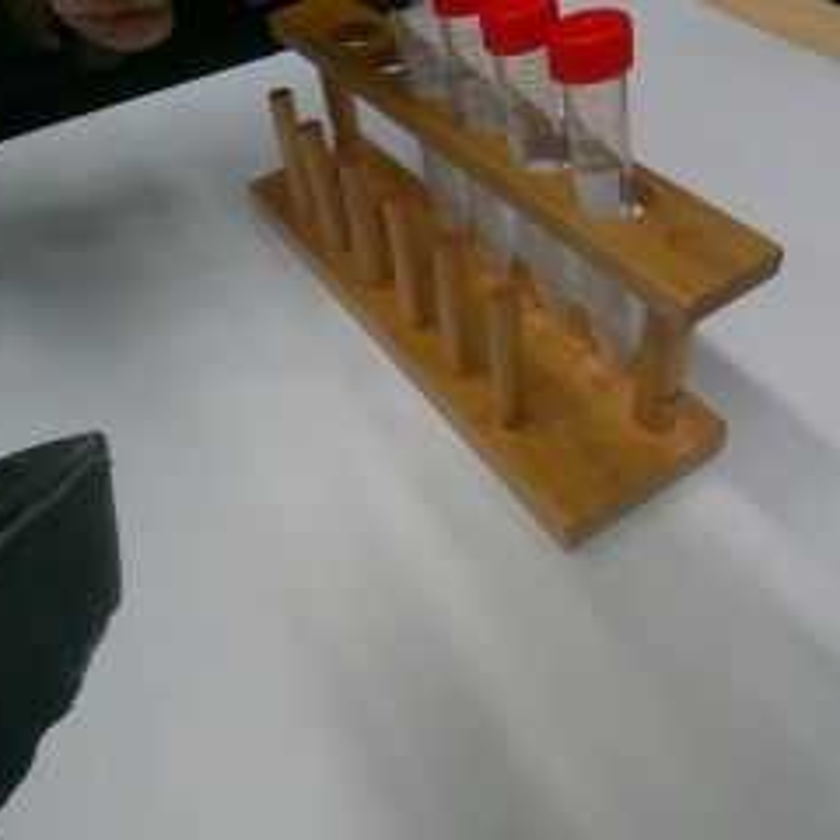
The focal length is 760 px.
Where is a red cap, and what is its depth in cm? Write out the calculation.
Position in the image: (593, 50)
Endpoints: (551, 45), (631, 45)
Apparent size = 631 - 551 = 80 px
Physical size: about 1.9 cm
Depth = focal length * physical size / apparent size = 760 * 1.9 / 80 = 18.1 cm
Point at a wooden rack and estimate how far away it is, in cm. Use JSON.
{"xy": [586, 435], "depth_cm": 25.1}
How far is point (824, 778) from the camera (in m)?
0.193
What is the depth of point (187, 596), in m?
0.245
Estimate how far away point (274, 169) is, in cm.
40.7
